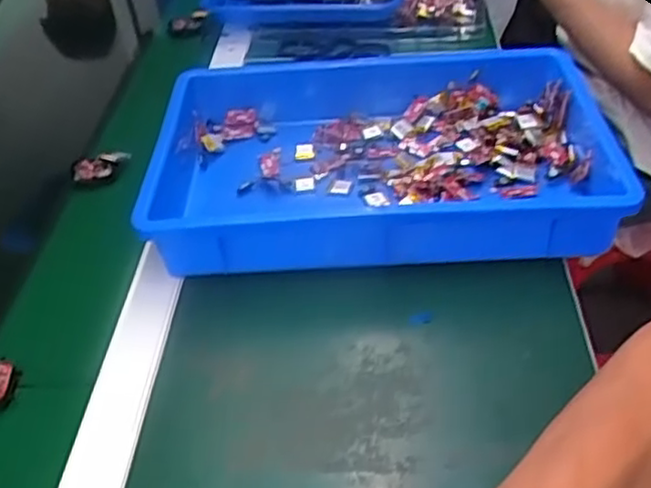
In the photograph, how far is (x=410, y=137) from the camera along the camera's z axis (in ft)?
2.255

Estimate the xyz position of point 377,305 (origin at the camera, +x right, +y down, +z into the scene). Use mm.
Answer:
(39, 46, 540)

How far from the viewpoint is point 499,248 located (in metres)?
0.547

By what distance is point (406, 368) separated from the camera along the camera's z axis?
0.487 meters

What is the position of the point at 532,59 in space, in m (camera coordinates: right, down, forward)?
(0.196, -0.175, 0.689)

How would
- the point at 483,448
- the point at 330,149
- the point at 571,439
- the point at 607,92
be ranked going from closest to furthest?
the point at 571,439
the point at 483,448
the point at 330,149
the point at 607,92

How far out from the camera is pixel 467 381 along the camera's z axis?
476mm

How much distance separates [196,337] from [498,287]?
0.229m

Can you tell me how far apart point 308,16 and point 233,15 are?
9.1cm

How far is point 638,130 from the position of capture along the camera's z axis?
0.908 meters

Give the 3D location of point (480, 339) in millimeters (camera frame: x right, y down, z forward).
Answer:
(108, 67, 500)

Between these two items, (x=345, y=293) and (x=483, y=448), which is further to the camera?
(x=345, y=293)

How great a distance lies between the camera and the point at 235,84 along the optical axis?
0.714 meters

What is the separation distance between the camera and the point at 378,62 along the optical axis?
704 mm

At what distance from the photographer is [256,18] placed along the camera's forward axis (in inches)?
34.90

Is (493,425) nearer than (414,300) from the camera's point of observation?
Yes

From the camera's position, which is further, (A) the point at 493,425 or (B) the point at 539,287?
(B) the point at 539,287

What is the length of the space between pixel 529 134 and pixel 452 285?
0.617 feet

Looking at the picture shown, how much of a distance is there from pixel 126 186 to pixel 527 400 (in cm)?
41.6

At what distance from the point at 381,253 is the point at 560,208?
0.133m

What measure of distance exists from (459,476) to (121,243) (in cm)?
38.6

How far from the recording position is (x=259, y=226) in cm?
52.4

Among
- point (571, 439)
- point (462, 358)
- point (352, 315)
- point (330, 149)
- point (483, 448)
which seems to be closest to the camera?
point (571, 439)
